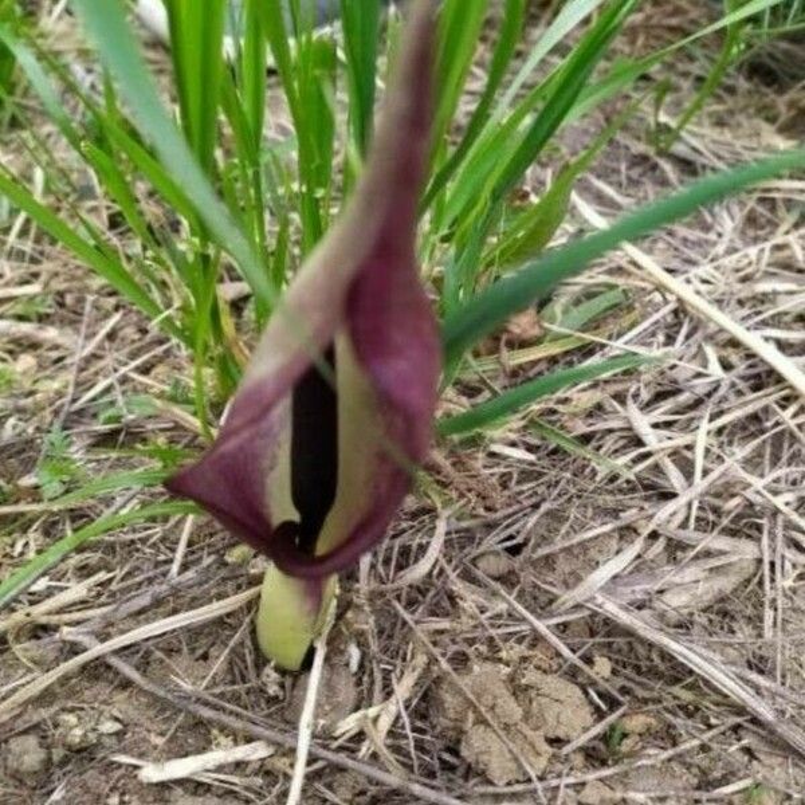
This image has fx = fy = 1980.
1. i need the depth for the dry straw stem at 199,762
0.606 m
2. In three-dimensional space, how far apart are the base of flower stalk at 291,616 and the narrow grass leaf at 531,395?
0.103 m
3. Depth reading at the narrow grass leaf at 531,395?
0.575 m
4. Depth to the base of flower stalk, please.
0.605 m
5. Measure how far the spot at pixel 172,656 and the dry straw stem at 199,762 are from each other.
0.042 m
6. How far does the spot at pixel 116,415 lie from the point of view of this shot?
0.704 m
7. Find the distance between the spot at pixel 116,415 and the spot at pixel 38,663.
0.107 m
8. Tell me the distance from the camera to the spot at pixel 566,682.
0.630 m
